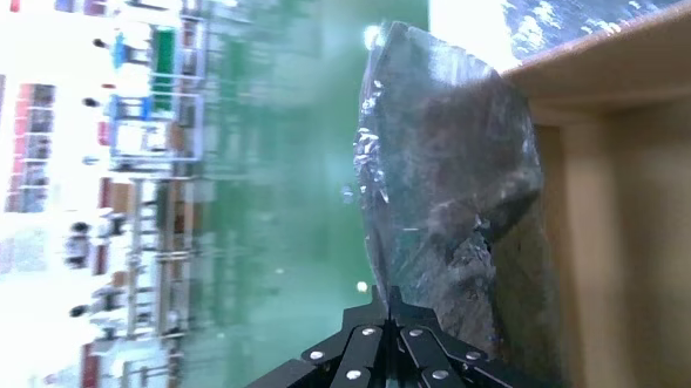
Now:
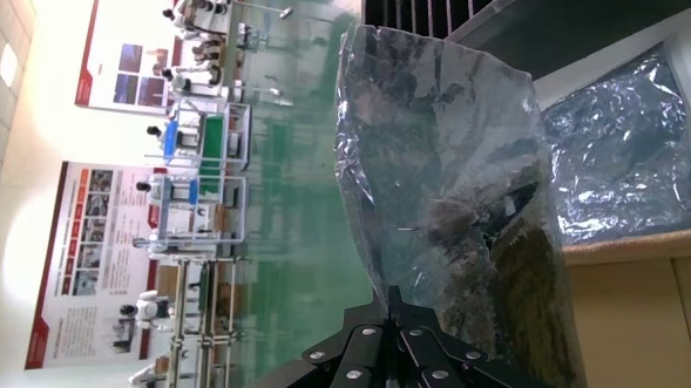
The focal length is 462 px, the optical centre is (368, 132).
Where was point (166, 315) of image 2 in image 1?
[120, 232]
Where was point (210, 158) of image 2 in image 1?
[162, 74]
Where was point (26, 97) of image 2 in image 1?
out of view
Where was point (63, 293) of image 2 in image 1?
[10, 210]
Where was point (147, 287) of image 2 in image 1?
[99, 205]
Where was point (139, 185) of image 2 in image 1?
[85, 101]
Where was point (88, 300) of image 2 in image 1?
[37, 217]
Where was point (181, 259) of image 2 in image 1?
[135, 177]
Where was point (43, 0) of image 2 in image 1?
out of view
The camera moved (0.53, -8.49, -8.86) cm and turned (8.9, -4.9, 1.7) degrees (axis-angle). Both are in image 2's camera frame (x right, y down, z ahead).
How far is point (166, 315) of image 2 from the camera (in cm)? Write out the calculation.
Same point in image 1: (120, 232)
Lens distortion: small
With the camera's turn undone = (120, 232) rotated by (-8.9, 4.9, -1.7) degrees = (163, 311)
Shift in y = 311 - 315 = -4 px, too small to triangulate
Estimated depth ≈ 623.9 cm
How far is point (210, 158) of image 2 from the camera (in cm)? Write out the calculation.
Same point in image 1: (162, 74)
Lens distortion: small
With the camera's turn undone = (162, 74) rotated by (-8.9, 4.9, -1.7) degrees = (208, 152)
Shift in y = 152 - 158 = -6 px, too small to triangulate
Estimated depth ≈ 617.5 cm
